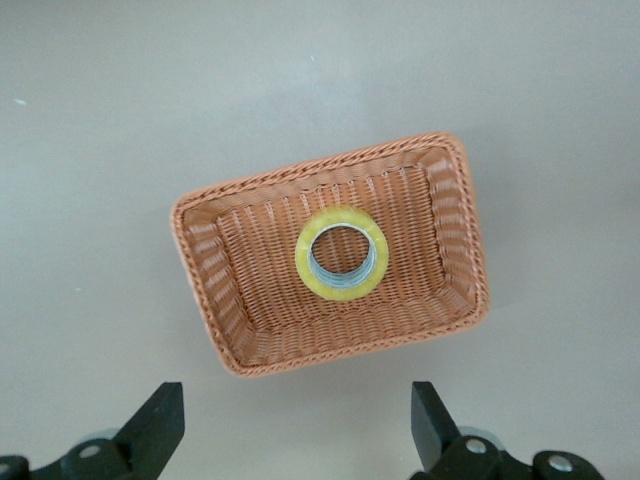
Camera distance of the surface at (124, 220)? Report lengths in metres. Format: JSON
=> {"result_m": 0.508}
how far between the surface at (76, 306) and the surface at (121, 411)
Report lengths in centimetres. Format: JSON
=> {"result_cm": 17.4}
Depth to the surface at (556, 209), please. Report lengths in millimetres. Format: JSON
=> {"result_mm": 507}
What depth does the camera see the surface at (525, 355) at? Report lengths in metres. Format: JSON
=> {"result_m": 0.557}
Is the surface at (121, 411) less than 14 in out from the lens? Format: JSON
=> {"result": false}
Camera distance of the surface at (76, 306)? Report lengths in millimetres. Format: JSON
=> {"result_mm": 535}
